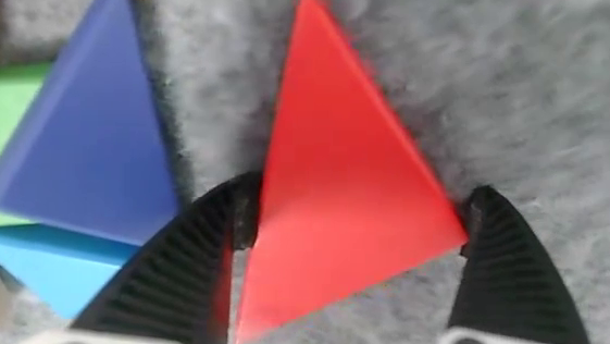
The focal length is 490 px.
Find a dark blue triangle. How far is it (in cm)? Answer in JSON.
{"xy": [90, 132], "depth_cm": 10.0}
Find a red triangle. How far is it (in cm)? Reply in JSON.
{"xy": [338, 185], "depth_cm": 11.3}
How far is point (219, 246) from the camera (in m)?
0.10
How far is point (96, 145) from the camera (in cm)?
10.2
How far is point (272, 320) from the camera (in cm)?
13.4
